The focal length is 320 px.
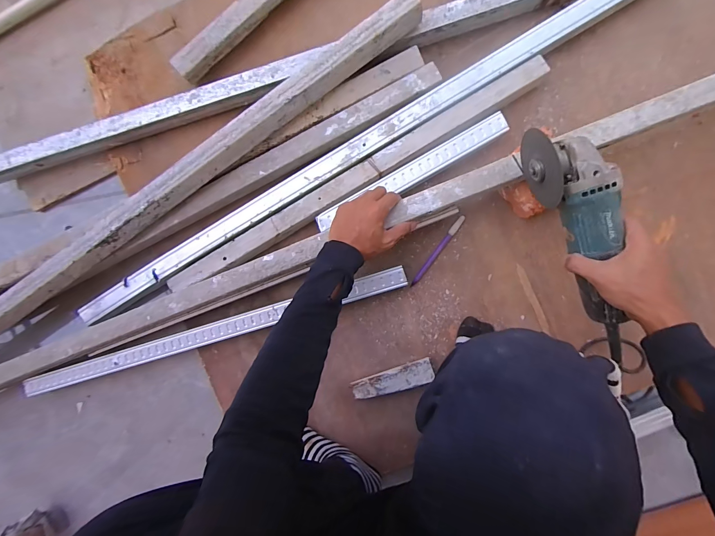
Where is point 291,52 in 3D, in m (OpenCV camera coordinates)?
(-0.120, -0.389, 0.578)

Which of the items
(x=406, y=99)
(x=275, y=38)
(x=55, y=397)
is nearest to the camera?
(x=406, y=99)

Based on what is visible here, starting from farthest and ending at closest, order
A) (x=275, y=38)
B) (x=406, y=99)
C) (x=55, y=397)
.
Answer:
(x=55, y=397) → (x=275, y=38) → (x=406, y=99)

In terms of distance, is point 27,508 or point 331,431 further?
point 27,508

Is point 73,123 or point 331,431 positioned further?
point 73,123

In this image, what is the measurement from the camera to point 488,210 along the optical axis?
1.826 feet

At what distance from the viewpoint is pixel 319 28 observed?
1.873 feet

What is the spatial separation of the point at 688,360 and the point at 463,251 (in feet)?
1.012

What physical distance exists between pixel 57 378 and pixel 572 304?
0.956 metres

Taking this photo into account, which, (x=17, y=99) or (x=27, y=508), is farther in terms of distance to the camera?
(x=27, y=508)

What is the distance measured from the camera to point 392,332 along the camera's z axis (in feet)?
1.917

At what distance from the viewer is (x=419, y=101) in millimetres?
517

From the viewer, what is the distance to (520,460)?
162 mm

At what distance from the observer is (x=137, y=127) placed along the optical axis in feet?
1.815

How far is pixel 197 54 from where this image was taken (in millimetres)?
529

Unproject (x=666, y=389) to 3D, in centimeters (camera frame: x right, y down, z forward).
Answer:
(32.8, 13.0, 34.1)

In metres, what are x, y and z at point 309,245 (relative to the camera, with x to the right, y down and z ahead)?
(-0.075, -0.036, 0.503)

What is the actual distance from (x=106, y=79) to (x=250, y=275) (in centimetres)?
46.7

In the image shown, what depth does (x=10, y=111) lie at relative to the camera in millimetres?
601

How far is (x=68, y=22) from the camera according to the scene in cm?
60.8

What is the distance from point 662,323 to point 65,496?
1.102 metres

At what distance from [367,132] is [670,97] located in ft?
1.385

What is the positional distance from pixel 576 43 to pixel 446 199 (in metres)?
0.367
